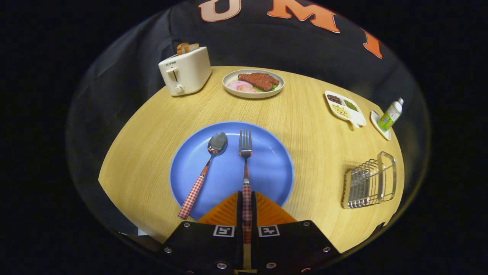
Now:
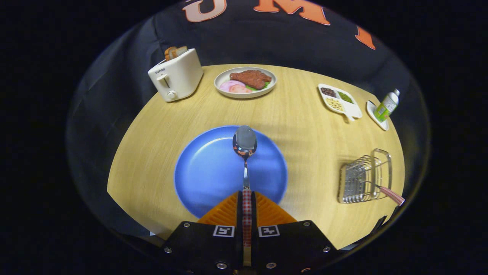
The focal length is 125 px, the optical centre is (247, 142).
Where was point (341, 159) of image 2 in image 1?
[345, 165]
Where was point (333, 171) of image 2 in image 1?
[337, 176]
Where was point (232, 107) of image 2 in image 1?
[238, 106]
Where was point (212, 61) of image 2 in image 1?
[221, 62]
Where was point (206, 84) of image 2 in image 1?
[213, 82]
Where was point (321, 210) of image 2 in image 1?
[325, 214]
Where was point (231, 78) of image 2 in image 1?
[239, 79]
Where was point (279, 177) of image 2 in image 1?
[283, 179]
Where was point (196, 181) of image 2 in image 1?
[193, 177]
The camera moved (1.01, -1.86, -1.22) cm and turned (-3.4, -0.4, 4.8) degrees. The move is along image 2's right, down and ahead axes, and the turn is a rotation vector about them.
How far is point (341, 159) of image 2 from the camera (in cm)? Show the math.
Match in image 1: (345, 165)
Lens distortion: too large to triangulate
Depth ~ 22.5 cm
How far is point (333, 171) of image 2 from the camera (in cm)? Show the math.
Match in image 1: (337, 176)
Lens distortion: too large to triangulate
Depth ~ 21.4 cm
